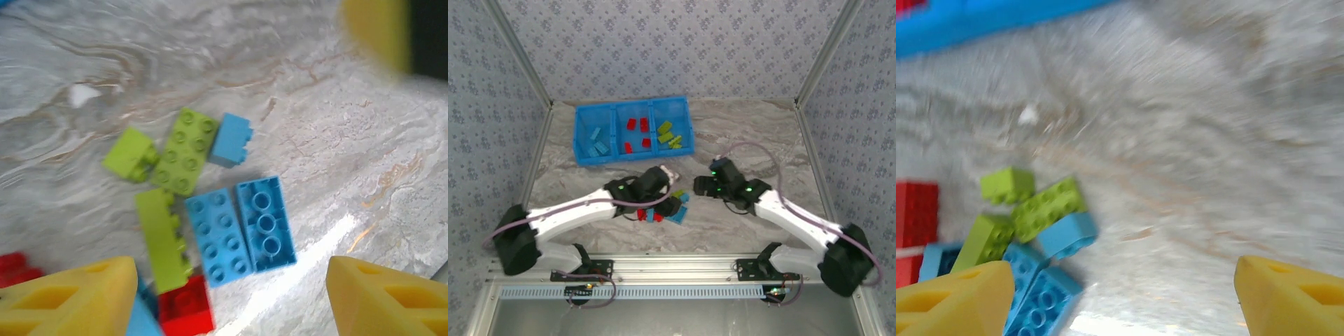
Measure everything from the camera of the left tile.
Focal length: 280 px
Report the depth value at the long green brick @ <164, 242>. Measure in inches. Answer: ~6.9in
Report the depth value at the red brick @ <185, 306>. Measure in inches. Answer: ~6.9in
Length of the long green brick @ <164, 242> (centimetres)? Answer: ~6.4cm
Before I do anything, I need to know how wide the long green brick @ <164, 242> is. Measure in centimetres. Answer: ~2.5cm
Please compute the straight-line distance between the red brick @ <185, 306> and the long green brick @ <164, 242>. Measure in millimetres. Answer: ~44mm
